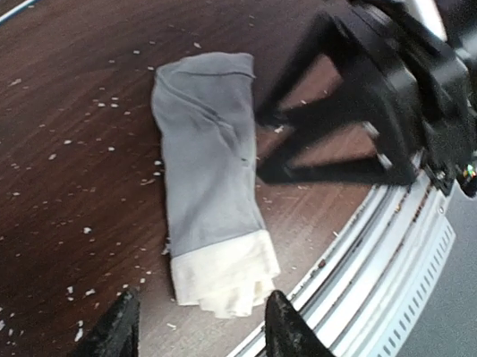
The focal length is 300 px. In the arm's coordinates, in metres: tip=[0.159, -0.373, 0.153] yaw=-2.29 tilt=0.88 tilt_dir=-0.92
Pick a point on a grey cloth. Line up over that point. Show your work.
Grey cloth: at (201, 104)
Where the gripper would land: (161, 288)
Offset right in the image ≈ 0.027 m
Offset up in the image ≈ 0.157 m
Image right, in the arm's axes = (cos(yaw), sin(yaw)) = (cos(-2.29), sin(-2.29)) = (-0.659, -0.752)
Image up, in the arm's axes = (-sin(yaw), cos(yaw)) = (0.752, -0.659)
Move = offset right × image right + offset up × image up = 0.027 × (-0.659, -0.752) + 0.157 × (0.752, -0.659) = (0.100, -0.124) m
Goal = tip + move = (0.159, -0.373) + (0.100, -0.124) = (0.259, -0.497) m
Length of the move = √(0.100² + (-0.124)²) = 0.159 m
Lined up to begin with (within 0.02 m)? 0.159 ≥ 0.02, so no
